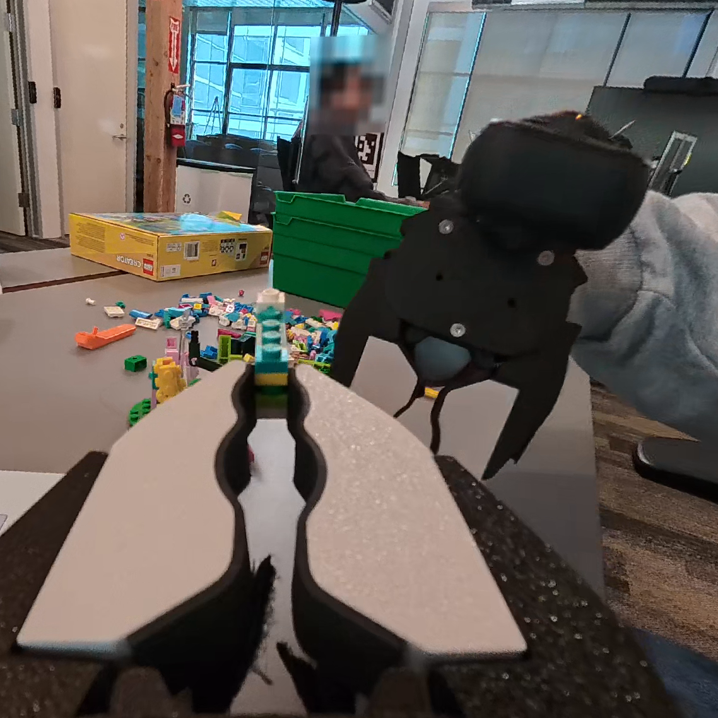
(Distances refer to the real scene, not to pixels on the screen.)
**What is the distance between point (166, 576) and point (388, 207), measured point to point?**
822 millimeters

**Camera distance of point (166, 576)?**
65 millimeters

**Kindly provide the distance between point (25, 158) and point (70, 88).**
736 millimeters

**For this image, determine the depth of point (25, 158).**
3970 millimeters

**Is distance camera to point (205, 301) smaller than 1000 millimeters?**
Yes

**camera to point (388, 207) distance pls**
843 millimeters

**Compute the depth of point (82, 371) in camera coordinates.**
366 millimeters

